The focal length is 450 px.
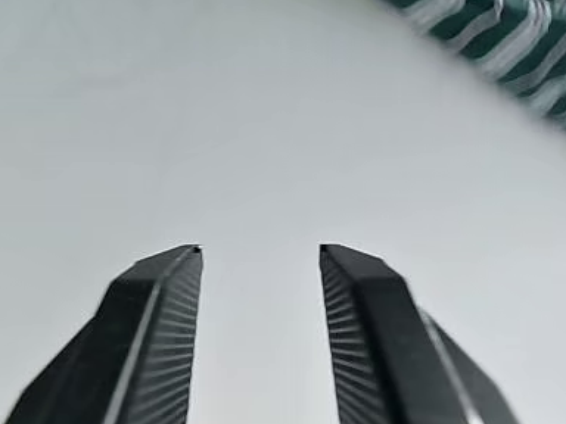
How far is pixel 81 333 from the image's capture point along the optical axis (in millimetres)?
66

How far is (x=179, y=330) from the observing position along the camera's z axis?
0.074 m

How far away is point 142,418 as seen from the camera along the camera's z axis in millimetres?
59

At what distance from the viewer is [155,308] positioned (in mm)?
67

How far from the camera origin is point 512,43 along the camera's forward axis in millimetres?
176

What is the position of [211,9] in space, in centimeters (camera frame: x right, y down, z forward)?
(-2.0, -5.7, 12.7)

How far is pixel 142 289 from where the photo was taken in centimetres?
7.1

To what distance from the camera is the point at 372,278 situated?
0.071 meters

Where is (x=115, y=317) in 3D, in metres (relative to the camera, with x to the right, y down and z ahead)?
(-0.025, 0.016, 0.066)

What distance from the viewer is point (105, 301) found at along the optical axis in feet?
0.229

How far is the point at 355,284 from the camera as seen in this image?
0.071 metres
